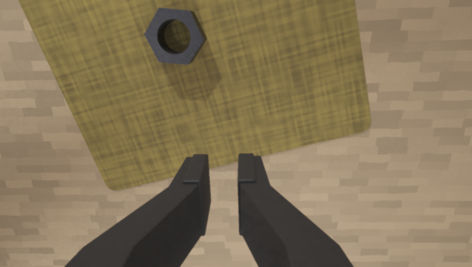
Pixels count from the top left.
lateral and vertical TCP move to the nut: Left 5.4 cm, up 5.7 cm.
the spot at pixel x=40, y=226 lateral side vs the fingertips: Left.
the nut approach depth from fingertips: 11.0 cm.
Tool tip up/down in camera frame to the spot at pixel x=40, y=226: Down.
